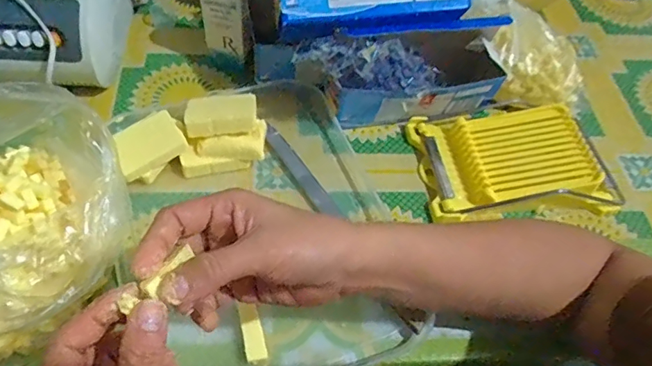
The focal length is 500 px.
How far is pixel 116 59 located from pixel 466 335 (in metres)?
0.447

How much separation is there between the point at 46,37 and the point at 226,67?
184 millimetres

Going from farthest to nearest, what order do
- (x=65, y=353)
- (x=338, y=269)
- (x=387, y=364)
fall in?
(x=387, y=364)
(x=338, y=269)
(x=65, y=353)

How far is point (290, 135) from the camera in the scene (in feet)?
1.724

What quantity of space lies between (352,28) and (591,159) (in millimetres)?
266

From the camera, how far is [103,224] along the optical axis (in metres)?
0.342

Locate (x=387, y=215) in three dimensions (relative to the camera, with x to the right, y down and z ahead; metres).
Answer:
(0.058, 0.031, 0.480)

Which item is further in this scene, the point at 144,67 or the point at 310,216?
the point at 144,67

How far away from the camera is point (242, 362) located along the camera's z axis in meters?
0.382

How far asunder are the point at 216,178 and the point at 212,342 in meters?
0.167

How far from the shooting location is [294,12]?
441mm

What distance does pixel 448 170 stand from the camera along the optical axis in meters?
0.517

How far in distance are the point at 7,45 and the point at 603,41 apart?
737 millimetres

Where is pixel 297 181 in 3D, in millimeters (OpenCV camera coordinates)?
(-28, -2, 491)

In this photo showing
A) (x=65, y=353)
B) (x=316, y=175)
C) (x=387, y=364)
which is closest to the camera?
(x=65, y=353)

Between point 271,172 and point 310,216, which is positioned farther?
point 271,172

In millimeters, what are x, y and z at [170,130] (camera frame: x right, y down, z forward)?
(-145, -49, 457)

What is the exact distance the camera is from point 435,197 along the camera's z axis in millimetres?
491

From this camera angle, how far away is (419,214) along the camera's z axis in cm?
49.1

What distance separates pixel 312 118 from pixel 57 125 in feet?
0.857

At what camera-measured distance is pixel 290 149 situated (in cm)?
50.8

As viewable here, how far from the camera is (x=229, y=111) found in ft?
1.549
